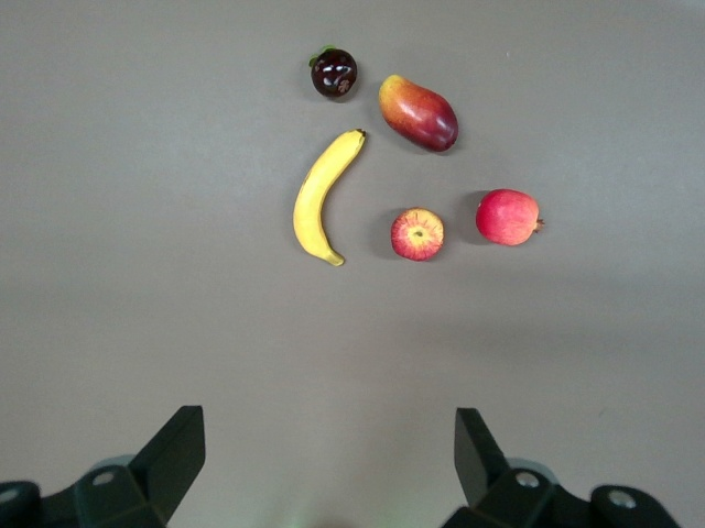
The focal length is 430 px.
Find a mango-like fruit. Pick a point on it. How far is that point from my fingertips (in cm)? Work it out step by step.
Where the fingertips would meet: pixel (329, 429), depth ≈ 16.4 cm
Mango-like fruit: pixel (414, 110), depth ≈ 54.4 cm
Forward = object depth − fingertip depth = 54.4 − 16.4 = 38.0 cm
Right of the fingertips ≈ 8.5 cm
Down from the fingertips ≈ -26.5 cm
Straight-line distance = √(forward² + right² + down²) = √(38.0² + 8.5² + (-26.5)²) = 47.1 cm
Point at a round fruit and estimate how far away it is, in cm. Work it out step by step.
Position in the image: (334, 68)
Edge pixels: (311, 72), (356, 72)
Apparent size = 356 − 311 = 45 px
Actual size ≈ 5.9 cm
Depth = focal length × actual size / apparent size = 430 × 5.9 / 45 = 56.4 cm
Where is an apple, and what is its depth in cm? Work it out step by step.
Position in the image: (416, 228)
Edge pixels: (417, 207), (417, 261)
Apparent size = 261 − 207 = 54 px
Actual size ≈ 7.1 cm
Depth = focal length × actual size / apparent size = 430 × 7.1 / 54 = 56.5 cm
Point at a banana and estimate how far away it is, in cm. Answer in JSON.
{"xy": [328, 167], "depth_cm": 57.7}
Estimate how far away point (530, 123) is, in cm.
58.8
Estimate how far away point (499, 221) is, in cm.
54.6
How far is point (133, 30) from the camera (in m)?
0.602
